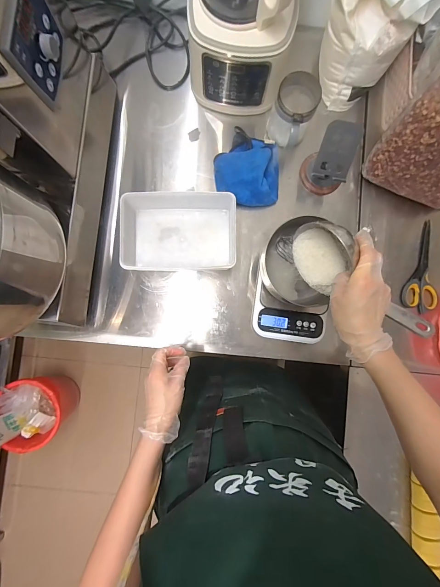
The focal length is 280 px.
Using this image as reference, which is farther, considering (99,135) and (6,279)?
(99,135)

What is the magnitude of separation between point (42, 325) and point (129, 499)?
0.433 metres

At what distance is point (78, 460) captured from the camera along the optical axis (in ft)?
4.381

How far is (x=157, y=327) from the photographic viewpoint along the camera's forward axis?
0.592 metres

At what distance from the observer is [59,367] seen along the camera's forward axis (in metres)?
1.394

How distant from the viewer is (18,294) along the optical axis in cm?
36.8

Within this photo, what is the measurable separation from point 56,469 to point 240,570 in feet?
4.901

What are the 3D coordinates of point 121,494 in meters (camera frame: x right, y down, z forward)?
(-0.129, 0.265, 0.370)

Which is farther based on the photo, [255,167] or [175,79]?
[175,79]

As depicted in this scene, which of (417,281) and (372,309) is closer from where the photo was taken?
(372,309)

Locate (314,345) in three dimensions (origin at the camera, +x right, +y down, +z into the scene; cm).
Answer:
(20.3, 11.1, 60.2)

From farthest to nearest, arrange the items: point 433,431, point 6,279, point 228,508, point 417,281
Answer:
point 417,281 > point 6,279 > point 433,431 > point 228,508

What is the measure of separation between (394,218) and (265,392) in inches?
18.51

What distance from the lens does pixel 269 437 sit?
0.412 metres

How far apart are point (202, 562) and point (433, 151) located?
0.658m

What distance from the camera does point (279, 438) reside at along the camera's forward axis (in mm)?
412

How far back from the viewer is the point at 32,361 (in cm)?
135.3

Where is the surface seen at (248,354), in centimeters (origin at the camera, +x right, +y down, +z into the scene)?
(6.1, 12.9, 59.3)

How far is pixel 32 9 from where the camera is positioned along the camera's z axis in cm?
35.7

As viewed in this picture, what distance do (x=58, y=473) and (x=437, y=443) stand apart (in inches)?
61.72

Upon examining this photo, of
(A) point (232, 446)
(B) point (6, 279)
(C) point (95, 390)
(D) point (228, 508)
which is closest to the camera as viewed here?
(D) point (228, 508)

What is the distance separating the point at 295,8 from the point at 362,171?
312 mm

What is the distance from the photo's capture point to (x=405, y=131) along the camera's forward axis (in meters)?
0.498
